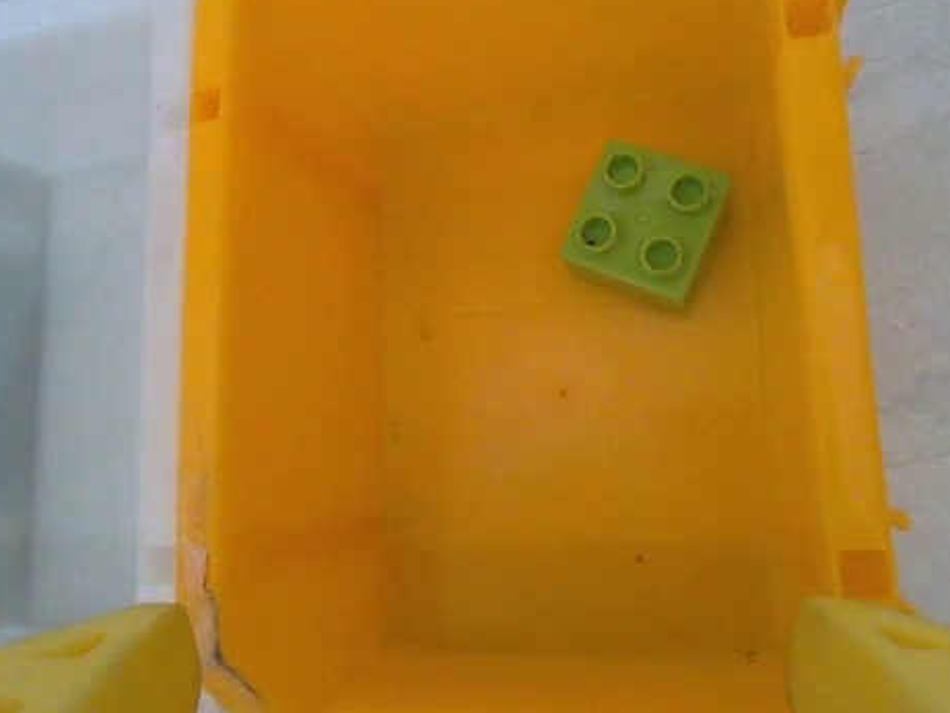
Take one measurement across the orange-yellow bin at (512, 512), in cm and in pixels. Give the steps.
Real span: about 11.9 cm
Edges: (183, 378), (865, 321)
Apparent span = sqrt((865 - 183)^2 + (378 - 321)^2) = 684 px
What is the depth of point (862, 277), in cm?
12.5
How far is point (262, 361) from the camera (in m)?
0.16
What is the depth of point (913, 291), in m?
0.19
